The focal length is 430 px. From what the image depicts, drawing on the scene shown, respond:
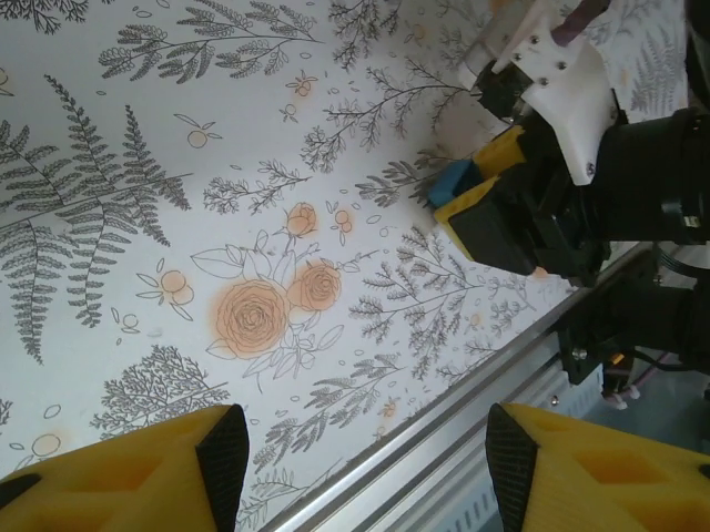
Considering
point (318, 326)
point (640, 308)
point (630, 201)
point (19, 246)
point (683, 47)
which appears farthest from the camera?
point (683, 47)

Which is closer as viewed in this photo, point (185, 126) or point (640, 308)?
point (185, 126)

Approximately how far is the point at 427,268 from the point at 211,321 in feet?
0.480

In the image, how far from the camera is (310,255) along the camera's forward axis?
23.9 cm

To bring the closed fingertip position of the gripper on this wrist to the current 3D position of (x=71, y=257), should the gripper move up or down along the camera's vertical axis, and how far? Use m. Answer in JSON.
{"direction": "up", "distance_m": 0.038}

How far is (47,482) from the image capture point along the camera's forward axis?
0.200ft

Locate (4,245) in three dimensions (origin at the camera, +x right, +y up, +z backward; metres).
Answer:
(-0.134, 0.008, -0.162)

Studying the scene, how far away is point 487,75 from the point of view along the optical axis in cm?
18.3

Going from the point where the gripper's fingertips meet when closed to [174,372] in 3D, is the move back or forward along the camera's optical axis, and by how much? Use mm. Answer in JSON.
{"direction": "forward", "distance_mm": 108}

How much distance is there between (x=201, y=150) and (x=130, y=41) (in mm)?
51

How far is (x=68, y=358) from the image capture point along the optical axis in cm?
17.7

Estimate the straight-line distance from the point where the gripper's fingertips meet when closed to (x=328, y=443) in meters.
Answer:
0.178

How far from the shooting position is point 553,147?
8.36 inches

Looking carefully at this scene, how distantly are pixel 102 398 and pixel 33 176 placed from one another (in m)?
0.095

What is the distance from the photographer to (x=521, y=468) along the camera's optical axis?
7.5 centimetres

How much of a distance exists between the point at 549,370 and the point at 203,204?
33.7 centimetres

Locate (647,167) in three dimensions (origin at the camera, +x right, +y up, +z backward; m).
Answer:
(0.124, 0.043, -0.184)

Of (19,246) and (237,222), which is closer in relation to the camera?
(19,246)

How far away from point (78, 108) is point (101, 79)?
15mm

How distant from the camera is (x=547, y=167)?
21.1cm

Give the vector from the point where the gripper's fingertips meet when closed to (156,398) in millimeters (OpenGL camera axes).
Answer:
(-95, -26, -104)

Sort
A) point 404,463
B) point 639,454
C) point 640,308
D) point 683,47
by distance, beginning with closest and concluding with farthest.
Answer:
point 639,454 → point 404,463 → point 640,308 → point 683,47

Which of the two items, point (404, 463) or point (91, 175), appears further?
point (404, 463)

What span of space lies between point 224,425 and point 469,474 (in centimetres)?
31.0

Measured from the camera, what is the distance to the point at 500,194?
214 mm

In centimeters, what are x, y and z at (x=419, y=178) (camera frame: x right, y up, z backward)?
(4.0, 5.7, -28.2)

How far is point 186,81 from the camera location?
0.195m
